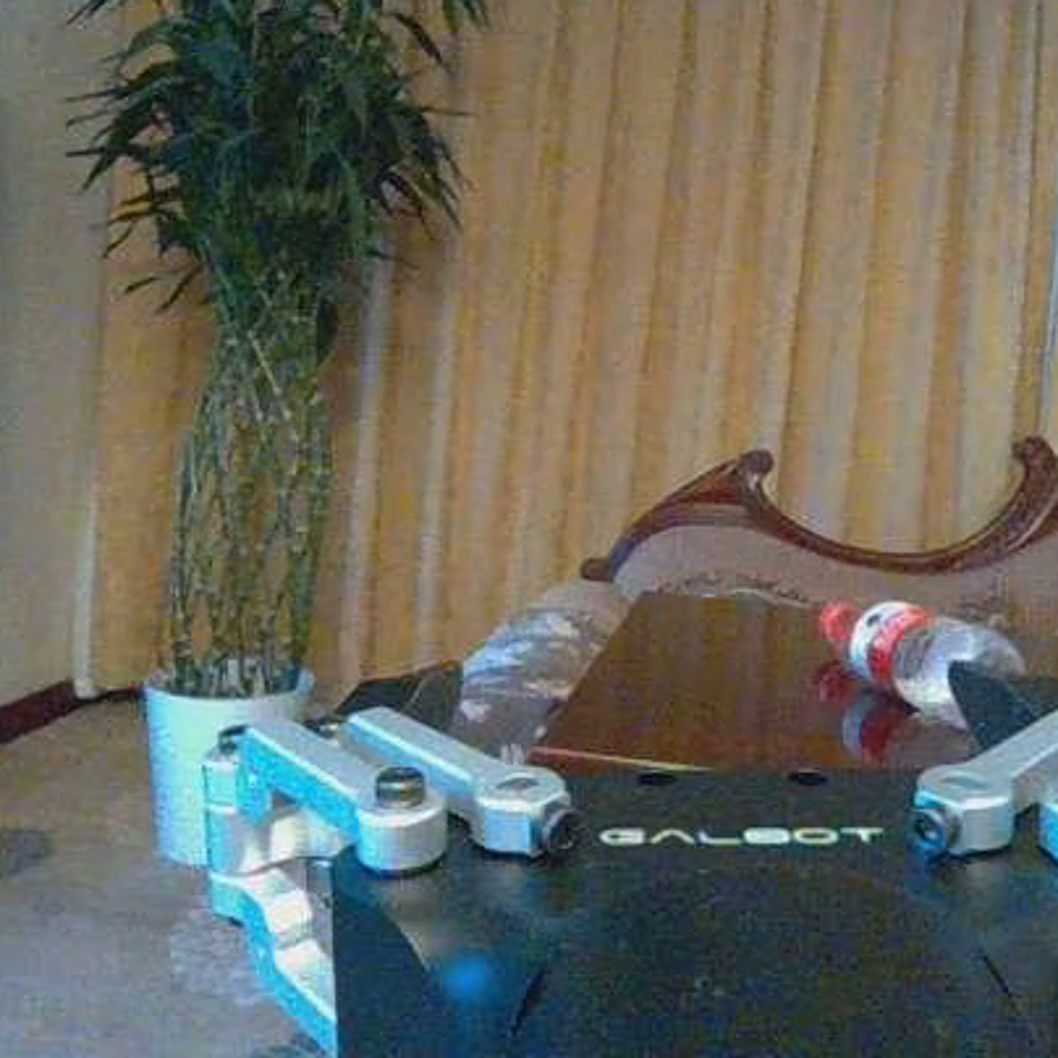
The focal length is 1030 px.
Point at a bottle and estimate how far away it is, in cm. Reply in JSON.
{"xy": [899, 645], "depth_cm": 67.5}
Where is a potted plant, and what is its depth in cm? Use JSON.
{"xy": [265, 121], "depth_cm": 191.9}
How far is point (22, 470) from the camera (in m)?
2.524
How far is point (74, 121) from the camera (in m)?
2.431
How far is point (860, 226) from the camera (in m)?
2.581
